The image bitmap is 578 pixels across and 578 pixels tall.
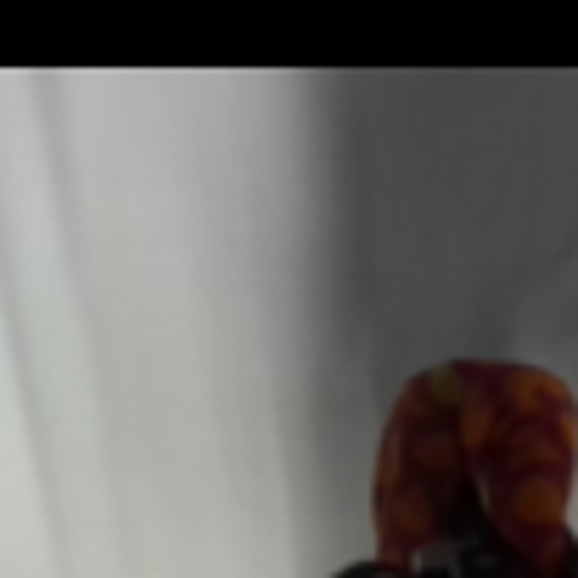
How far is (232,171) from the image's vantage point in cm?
23.0

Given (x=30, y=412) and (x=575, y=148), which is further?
(x=30, y=412)

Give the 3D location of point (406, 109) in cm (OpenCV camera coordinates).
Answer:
(3.7, -5.4, 22.0)

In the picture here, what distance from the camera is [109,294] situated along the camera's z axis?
0.783 ft

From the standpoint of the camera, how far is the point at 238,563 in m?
0.23

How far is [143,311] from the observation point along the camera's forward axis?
237 millimetres

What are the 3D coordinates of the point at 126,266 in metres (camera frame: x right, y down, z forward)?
(-0.052, -0.006, 0.237)

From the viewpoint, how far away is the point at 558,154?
0.693 ft

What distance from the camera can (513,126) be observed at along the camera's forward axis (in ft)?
0.70

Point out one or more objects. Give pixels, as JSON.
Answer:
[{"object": "ball", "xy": [479, 451]}]

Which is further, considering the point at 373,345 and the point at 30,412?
the point at 30,412

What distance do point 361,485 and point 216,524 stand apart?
0.05 metres

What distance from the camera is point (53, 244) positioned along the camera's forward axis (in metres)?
0.24

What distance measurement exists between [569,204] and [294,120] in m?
0.09

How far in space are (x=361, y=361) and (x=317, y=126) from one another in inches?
2.92

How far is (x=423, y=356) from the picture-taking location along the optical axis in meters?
0.22

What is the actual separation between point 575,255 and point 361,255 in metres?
0.07
